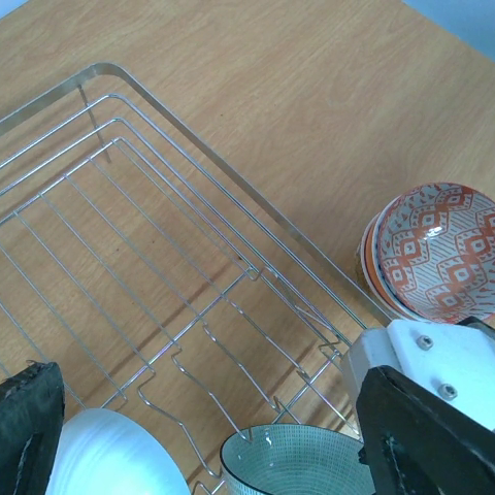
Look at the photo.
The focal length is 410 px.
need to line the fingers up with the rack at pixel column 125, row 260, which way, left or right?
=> Left.
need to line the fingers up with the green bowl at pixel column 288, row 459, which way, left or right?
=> Right.
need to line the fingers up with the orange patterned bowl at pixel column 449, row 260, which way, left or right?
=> Right.
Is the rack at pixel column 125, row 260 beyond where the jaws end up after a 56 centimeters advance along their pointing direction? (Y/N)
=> N.
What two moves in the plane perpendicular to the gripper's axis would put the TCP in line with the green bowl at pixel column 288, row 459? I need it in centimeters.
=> Right 5.7 centimeters and down 20.2 centimeters.
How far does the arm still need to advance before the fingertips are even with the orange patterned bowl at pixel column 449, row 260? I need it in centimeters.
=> 25.7 centimeters.
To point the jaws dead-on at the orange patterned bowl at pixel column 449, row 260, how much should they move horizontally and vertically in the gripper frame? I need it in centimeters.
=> Right 21.6 centimeters and down 10.2 centimeters.
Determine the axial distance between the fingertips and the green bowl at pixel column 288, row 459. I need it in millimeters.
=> 128 millimeters.
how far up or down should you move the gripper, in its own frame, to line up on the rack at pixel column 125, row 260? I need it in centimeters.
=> Down 11.7 centimeters.
